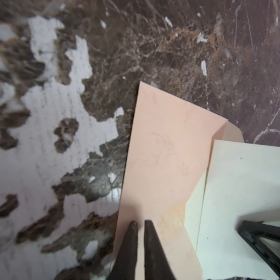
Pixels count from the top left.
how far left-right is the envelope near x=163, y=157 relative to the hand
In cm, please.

1.8 cm right or so.

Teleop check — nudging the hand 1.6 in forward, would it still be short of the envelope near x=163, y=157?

No

